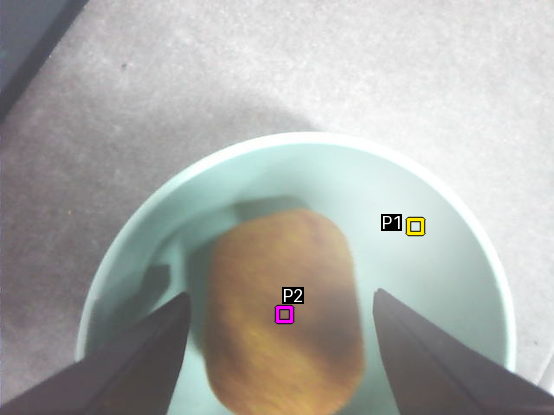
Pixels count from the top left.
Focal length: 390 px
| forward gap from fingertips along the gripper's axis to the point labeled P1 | 1.7 centimetres |
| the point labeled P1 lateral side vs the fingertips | right |
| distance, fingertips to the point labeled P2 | 1.0 centimetres |
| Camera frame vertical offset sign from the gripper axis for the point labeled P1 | up |
